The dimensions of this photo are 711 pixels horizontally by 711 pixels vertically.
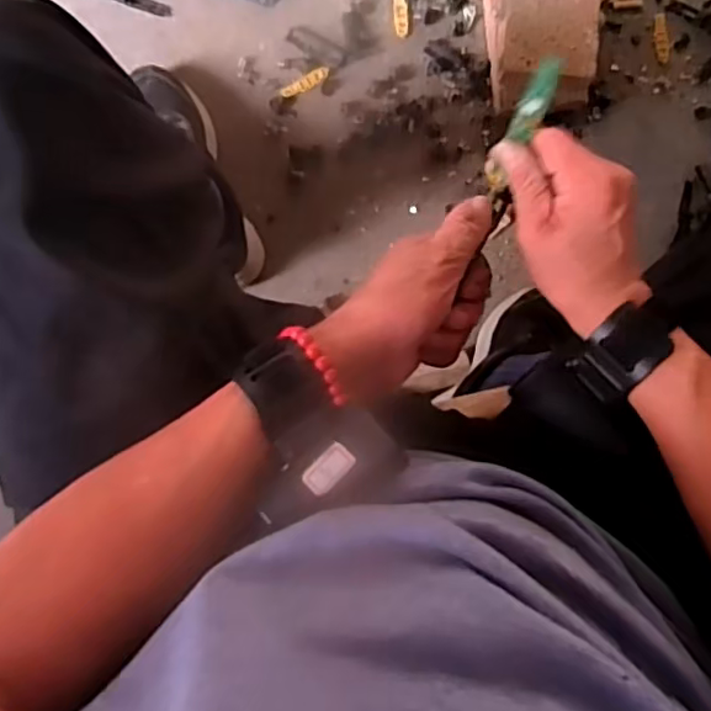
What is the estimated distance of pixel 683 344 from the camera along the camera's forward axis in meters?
0.370

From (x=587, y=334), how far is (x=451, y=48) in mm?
517

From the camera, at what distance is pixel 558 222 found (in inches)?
14.87

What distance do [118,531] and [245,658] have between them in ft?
0.273

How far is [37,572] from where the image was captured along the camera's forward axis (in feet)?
1.002

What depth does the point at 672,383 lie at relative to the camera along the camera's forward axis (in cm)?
37.2

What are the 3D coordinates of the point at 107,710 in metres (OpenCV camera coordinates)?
(-0.090, 0.126, 0.286)

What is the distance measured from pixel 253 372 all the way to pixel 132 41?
22.86 inches

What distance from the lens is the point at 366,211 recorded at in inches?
30.91

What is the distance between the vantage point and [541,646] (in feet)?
0.985

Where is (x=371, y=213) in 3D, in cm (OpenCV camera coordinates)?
(2.1, -16.8, 78.6)

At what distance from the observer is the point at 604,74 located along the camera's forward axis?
2.563 feet

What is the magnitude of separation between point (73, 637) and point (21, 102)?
0.232m

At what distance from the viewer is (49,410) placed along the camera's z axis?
36.9cm

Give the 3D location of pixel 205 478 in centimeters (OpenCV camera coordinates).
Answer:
(-6.7, 5.2, 33.9)

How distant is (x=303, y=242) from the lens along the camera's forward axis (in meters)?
0.787
